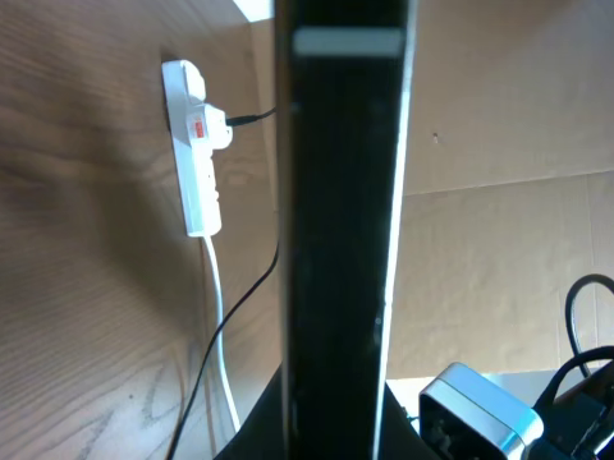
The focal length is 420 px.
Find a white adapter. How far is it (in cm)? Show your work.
Pixel: (201, 132)
Edges: (190, 63), (217, 231)
Size in pixels = sqrt((217 - 190)^2 + (231 - 63)^2) = 170 px
Actual size: about 21.1 cm
Distance from the camera = focal length * actual size / size in pixels = 420 * 21.1 / 170 = 52.1 cm
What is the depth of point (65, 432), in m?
0.28
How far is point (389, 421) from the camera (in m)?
0.07
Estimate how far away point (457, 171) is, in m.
0.90
